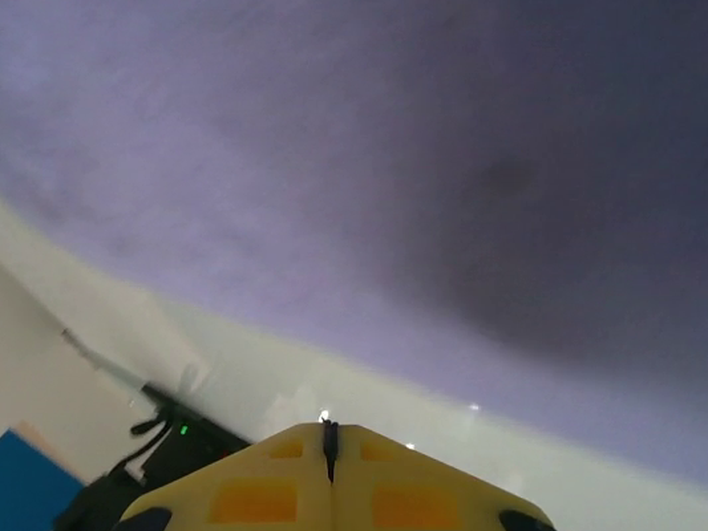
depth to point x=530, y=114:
3.1 inches
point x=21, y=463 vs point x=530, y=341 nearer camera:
point x=530, y=341
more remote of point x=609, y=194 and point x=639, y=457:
point x=639, y=457
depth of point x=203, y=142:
5.2 inches
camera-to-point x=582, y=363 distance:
4.4 inches
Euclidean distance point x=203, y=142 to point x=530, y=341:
3.7 inches
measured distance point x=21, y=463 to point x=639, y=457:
29.8 inches
